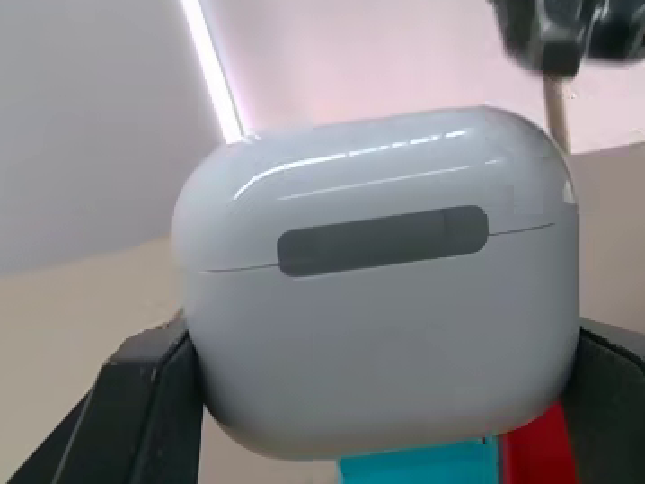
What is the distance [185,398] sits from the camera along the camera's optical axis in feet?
0.286

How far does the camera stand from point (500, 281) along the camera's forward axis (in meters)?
0.086

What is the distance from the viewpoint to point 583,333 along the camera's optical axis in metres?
0.094

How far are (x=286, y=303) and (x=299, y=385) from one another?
0.039 ft

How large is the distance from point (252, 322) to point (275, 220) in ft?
0.042

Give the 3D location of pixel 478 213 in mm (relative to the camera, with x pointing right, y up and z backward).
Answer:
(18, 3, -83)

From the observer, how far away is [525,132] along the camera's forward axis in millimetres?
84

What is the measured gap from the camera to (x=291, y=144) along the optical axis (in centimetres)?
8.5

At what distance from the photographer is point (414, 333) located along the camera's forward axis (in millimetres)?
87

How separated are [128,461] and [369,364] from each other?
34 millimetres

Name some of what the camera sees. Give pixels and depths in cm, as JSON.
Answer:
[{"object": "white case", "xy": [378, 303], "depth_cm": 8.5}]

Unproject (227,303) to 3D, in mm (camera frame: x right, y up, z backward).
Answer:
(-11, -7, -84)

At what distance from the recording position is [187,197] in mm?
84

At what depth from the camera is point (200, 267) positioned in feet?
0.273
